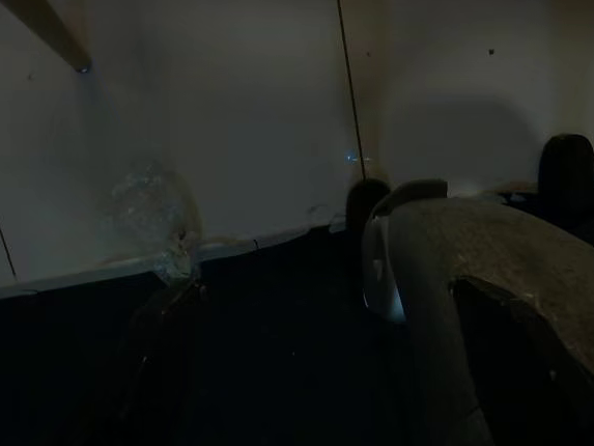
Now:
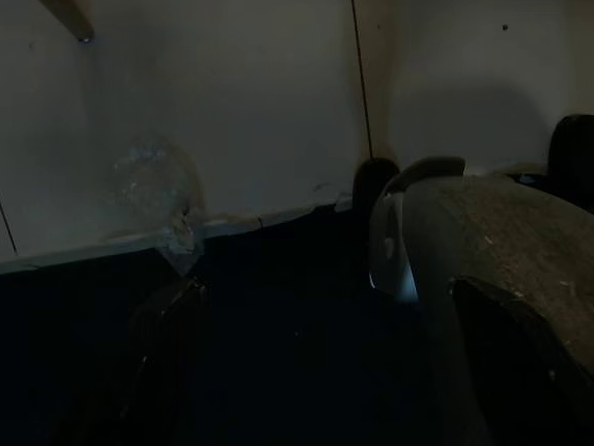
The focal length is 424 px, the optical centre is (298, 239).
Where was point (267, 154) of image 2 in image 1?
[262, 177]
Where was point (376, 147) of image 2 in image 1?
[369, 168]
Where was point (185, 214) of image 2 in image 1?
[181, 238]
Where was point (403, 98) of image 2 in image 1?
[394, 120]
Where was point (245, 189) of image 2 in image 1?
[240, 212]
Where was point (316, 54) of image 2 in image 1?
[308, 79]
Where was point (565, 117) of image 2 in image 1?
[553, 137]
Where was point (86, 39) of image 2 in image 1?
[84, 70]
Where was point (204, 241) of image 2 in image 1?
[201, 264]
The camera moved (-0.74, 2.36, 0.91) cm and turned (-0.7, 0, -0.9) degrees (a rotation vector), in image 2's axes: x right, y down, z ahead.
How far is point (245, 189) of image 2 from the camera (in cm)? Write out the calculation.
In image 1: (240, 212)
Lens distortion: small
Without the rotation = (240, 212) rotated by (0.7, 0, 0.9) degrees = (240, 206)
Parallax in y = 206 - 189 = 17 px
Pixels from centre = 206 - 239 = -33 px
Depth = (focal length · move down - pixels from centre · move ahead) / parallax = (424 · 2.36 - (-33) · 0.91) / 17 = (1000.64 - (-30.03)) / 17 = 1030.67 / 17 = 60.6 cm
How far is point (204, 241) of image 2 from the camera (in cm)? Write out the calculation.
In image 1: (201, 264)
Lens distortion: small
Without the rotation = (201, 264) rotated by (0.7, 0, 0.9) degrees = (201, 257)
Parallax in y = 257 - 241 = 16 px
Pixels from centre = 257 - 239 = 18 px
Depth = (focal length · move down - pixels from centre · move ahead) / parallax = (424 · 2.36 - 18 · 0.91) / 16 = (1000.64 - 16.38) / 16 = 984.26 / 16 = 61.5 cm
